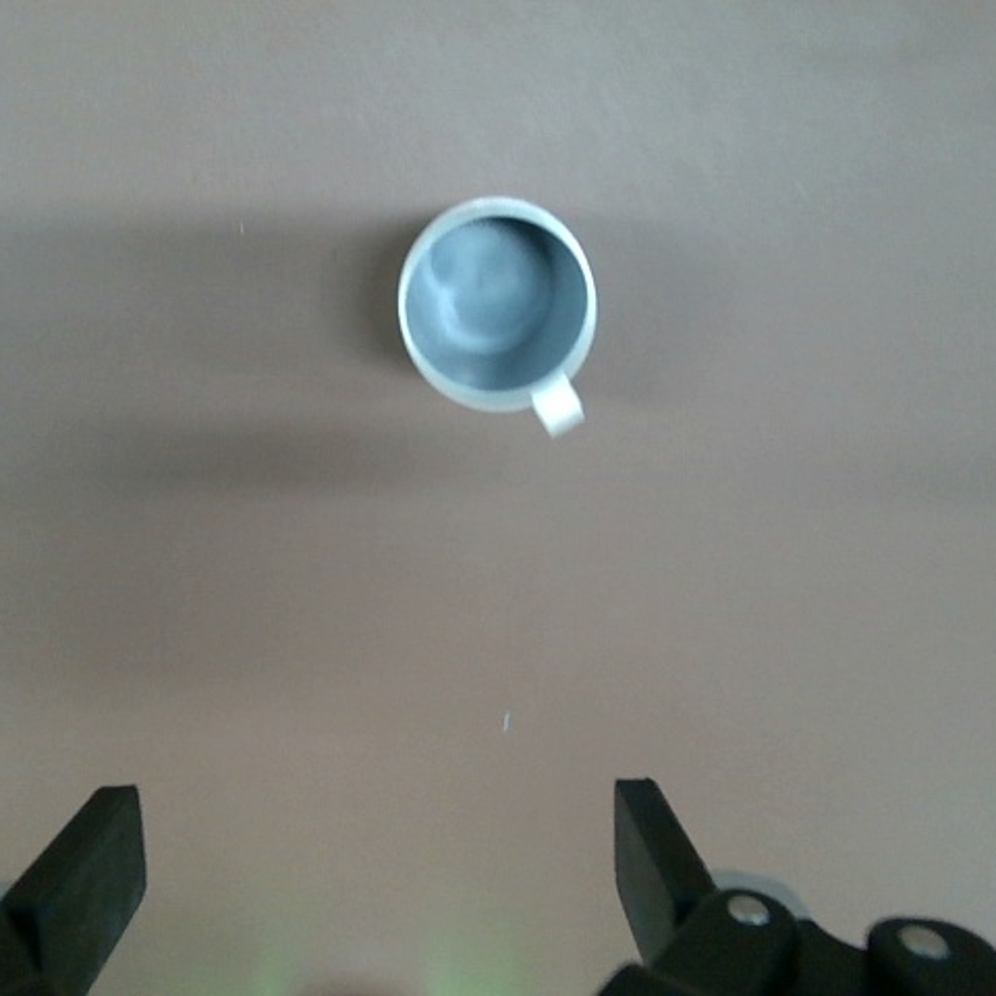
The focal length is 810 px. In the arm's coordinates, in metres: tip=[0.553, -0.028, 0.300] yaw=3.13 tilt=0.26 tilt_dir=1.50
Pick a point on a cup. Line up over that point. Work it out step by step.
Cup: pixel (496, 289)
Where the gripper would land: (417, 411)
Gap right in the image ≈ 0.042 m
Gap up in the image ≈ 0.065 m
Image right, in the arm's axes = (cos(yaw), sin(yaw)) = (cos(3.13), sin(3.13)) = (-1.000, 0.012)
Image up, in the arm's axes = (-sin(yaw), cos(yaw)) = (-0.012, -1.000)
Move = gap right × image right + gap up × image up = 0.042 × (-1.000, 0.012) + 0.065 × (-0.012, -1.000) = (-0.043, -0.064) m
Target = tip + move = (0.553, -0.028) + (-0.043, -0.064) = (0.510, -0.092) m
Distance to move = √((-0.043)² + (-0.064)²) = 0.077 m
Already lined up (within 0.02 m)? 0.077 ≥ 0.02, so no
